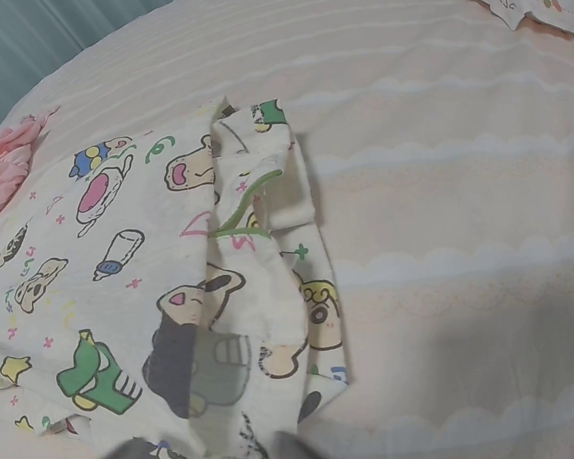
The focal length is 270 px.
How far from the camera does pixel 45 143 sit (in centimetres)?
37.2

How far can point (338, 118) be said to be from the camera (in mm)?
207

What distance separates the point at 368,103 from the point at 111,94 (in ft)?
1.29

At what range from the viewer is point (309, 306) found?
127 mm

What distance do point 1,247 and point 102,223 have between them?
14.2 cm

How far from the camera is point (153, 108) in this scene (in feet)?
0.96

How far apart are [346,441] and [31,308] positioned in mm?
186

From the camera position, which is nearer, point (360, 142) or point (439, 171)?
point (439, 171)

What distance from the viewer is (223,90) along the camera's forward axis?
0.888 ft

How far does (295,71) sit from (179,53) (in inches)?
9.73

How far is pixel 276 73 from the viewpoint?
26.7 centimetres

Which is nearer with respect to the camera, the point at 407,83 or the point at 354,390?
the point at 354,390

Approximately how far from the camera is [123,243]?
13.3 centimetres

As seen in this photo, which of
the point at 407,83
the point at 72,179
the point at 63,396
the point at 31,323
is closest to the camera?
the point at 63,396

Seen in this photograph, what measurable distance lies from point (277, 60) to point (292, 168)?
19.2 cm

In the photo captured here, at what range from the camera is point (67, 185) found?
17.6 centimetres

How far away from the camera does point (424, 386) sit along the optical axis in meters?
0.10

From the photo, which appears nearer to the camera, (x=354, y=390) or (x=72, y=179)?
(x=354, y=390)

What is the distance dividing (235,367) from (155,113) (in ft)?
0.95

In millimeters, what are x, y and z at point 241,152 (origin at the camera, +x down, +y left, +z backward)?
(-46, 25, -163)

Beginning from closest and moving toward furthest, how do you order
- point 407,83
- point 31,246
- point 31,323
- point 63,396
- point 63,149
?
point 63,396, point 31,323, point 31,246, point 407,83, point 63,149

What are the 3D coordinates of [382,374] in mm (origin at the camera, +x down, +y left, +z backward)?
(59, -44, -110)

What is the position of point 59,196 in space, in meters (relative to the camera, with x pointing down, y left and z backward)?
(-0.035, 0.166, -0.164)
